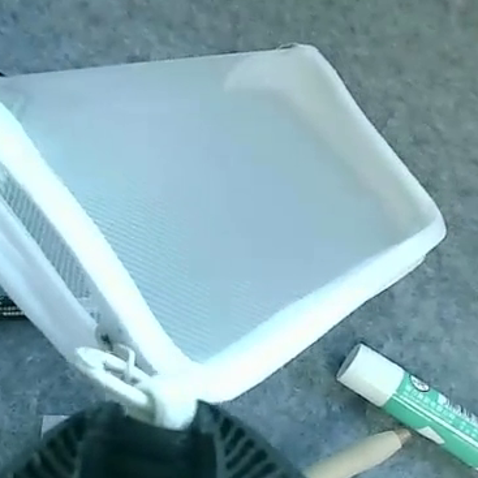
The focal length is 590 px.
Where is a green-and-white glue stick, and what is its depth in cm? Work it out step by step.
Pixel: (369, 373)
Opposite edges: (421, 433), (445, 396)
Apparent size = √((445 − 421)² + (433 − 396)²) = 44 px
Actual size ≈ 1.9 cm
Depth = focal length × actual size ÷ apparent size = 590 × 1.9 ÷ 44 = 25.5 cm
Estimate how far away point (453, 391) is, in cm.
27.1
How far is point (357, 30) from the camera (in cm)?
33.5
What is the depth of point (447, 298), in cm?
28.6
